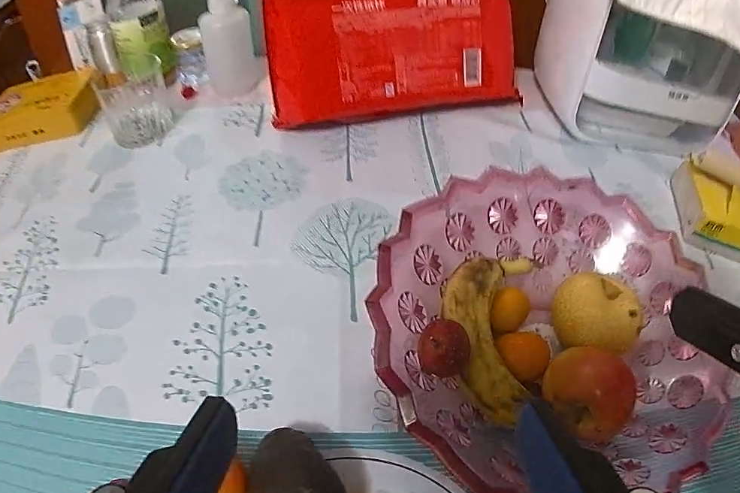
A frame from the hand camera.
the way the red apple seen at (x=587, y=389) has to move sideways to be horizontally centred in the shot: left.
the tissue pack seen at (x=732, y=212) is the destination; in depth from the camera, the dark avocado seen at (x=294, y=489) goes farther
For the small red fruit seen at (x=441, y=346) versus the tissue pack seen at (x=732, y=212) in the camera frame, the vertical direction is down.
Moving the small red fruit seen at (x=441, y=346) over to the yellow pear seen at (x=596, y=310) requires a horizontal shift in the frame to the right.
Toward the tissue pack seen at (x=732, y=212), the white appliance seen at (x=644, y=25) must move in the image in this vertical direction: down.
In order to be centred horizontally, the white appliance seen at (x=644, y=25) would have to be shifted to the left.
